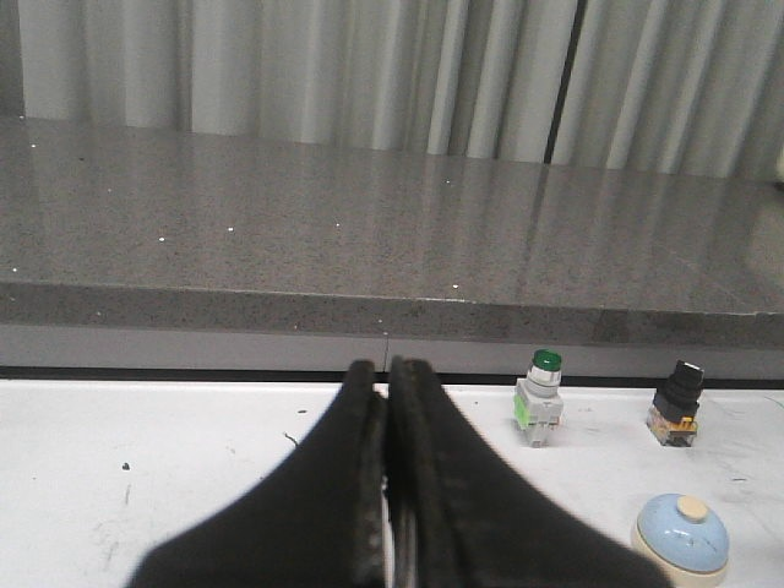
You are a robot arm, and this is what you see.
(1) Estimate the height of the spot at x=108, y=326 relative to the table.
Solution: It's 0.054m up.
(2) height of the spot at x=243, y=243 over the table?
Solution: Its height is 0.095m.
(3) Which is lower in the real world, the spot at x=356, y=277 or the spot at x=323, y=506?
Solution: The spot at x=356, y=277 is lower.
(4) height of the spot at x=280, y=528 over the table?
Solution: It's 0.285m up.
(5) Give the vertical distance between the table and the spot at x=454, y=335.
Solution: Its height is 0.057m.
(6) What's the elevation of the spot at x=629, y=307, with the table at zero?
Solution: Its height is 0.095m.
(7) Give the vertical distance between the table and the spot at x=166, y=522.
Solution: It's 0.000m up.
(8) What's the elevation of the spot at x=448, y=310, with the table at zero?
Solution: It's 0.084m up.
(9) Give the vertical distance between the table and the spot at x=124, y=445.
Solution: It's 0.000m up.
